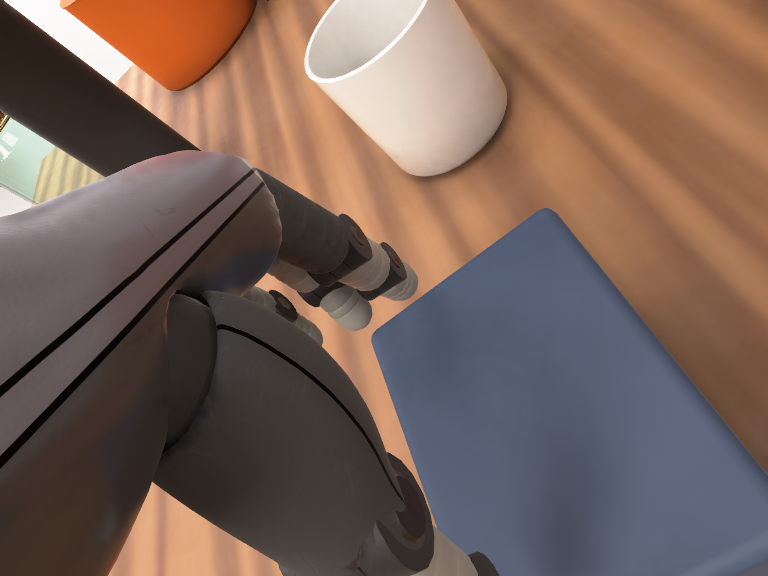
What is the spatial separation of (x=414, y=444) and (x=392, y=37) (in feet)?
0.917

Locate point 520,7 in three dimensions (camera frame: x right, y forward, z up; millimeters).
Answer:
(94, 401, 194)

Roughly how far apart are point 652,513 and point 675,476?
1.1 centimetres

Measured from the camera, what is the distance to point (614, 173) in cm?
29.5

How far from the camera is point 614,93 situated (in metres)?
0.318

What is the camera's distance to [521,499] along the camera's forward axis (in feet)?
0.564

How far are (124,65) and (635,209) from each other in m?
1.316

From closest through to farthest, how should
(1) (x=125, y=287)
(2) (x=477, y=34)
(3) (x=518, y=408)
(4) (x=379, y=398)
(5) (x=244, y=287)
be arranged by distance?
(1) (x=125, y=287) → (5) (x=244, y=287) → (3) (x=518, y=408) → (4) (x=379, y=398) → (2) (x=477, y=34)

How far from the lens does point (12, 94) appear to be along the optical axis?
42.4cm

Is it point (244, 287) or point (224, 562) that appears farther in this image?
point (224, 562)

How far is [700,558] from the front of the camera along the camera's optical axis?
14.0 centimetres

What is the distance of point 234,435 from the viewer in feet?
0.246

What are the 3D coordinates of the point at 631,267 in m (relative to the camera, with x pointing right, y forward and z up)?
(0.114, 0.266, 0.009)

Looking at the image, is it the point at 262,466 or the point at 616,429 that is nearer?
the point at 262,466

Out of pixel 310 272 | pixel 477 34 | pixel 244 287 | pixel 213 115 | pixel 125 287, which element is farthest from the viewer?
pixel 213 115

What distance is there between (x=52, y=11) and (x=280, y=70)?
898 millimetres

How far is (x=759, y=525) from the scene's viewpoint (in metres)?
0.136

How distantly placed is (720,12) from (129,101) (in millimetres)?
427

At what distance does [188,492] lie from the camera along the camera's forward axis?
78 millimetres

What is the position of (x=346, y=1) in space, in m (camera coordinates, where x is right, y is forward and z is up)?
(-0.023, 0.355, 0.175)

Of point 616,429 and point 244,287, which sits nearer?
point 244,287

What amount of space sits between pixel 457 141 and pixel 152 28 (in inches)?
18.59

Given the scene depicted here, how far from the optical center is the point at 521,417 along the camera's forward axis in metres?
0.184
